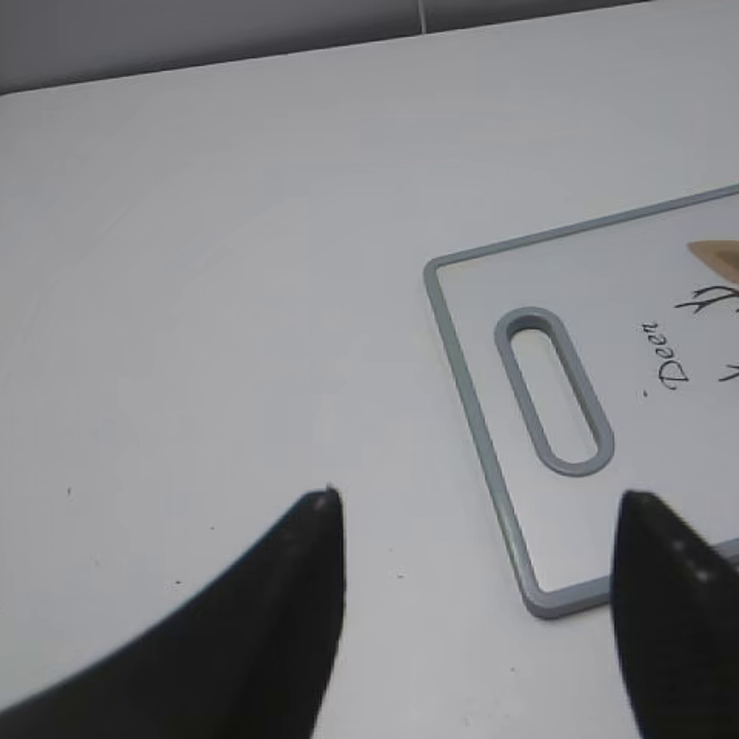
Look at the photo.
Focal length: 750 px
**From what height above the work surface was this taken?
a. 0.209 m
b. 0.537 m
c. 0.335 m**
c. 0.335 m

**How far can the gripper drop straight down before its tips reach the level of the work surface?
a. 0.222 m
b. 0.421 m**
a. 0.222 m

